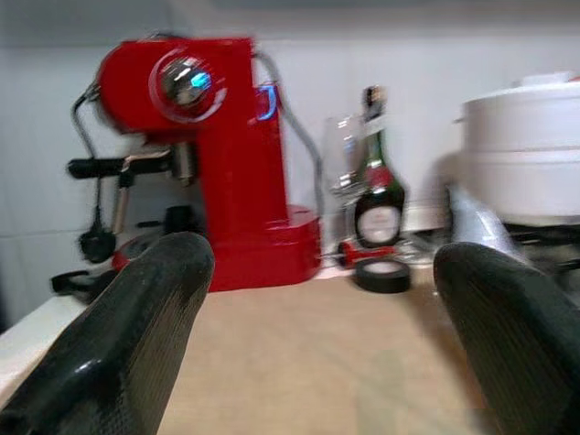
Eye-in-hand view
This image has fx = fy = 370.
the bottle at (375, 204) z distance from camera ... 53 centimetres.
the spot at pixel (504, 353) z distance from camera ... 7 centimetres.
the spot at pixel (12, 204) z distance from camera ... 58 centimetres.
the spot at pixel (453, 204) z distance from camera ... 29 centimetres.
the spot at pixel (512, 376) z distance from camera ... 7 centimetres.
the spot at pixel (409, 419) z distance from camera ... 22 centimetres.
